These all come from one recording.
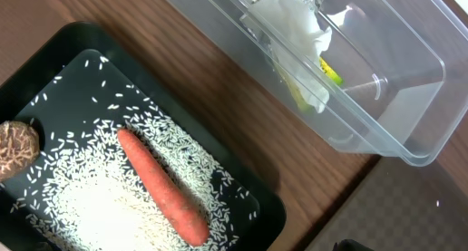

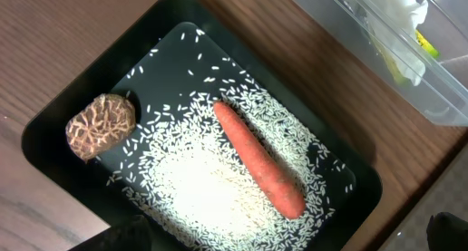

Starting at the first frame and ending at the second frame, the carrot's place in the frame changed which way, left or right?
Right

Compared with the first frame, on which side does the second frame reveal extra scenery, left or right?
Left

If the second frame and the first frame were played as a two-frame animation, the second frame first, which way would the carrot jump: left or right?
Left

